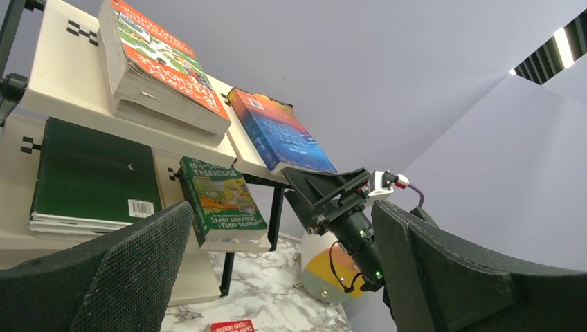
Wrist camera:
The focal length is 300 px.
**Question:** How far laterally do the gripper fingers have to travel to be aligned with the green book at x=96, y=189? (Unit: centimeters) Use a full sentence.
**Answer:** Seen from the wrist camera, the green book at x=96, y=189 is offset from the fingertips by 26.1 cm to the left.

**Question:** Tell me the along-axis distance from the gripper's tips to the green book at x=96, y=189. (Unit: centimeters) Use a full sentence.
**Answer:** Moving straight along its axis, the tool tip reaches the level of the green book at x=96, y=189 after 15.8 cm.

